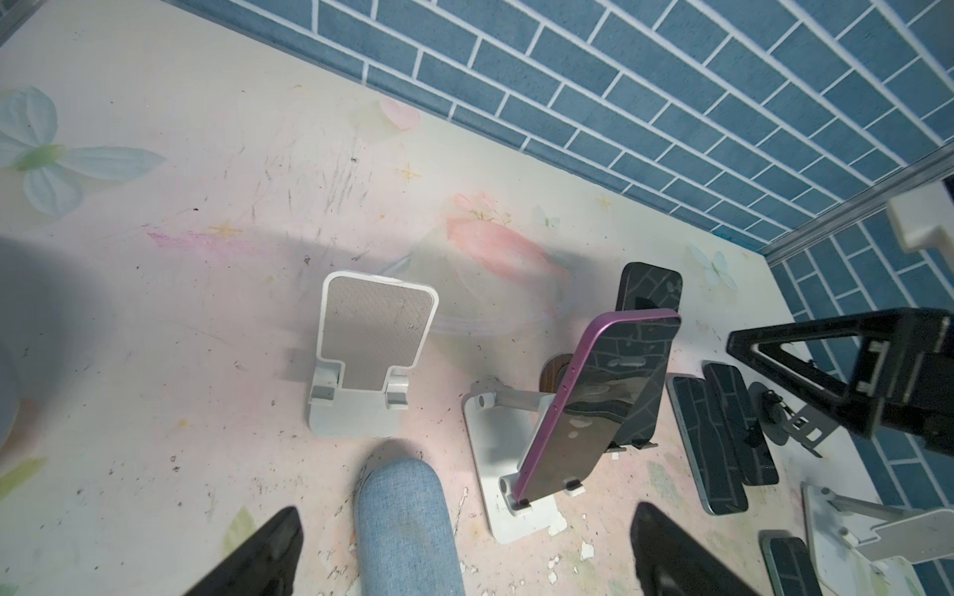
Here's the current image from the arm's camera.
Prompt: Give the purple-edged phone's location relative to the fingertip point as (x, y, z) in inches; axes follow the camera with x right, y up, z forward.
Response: (3.3, 0.8, 3.9)

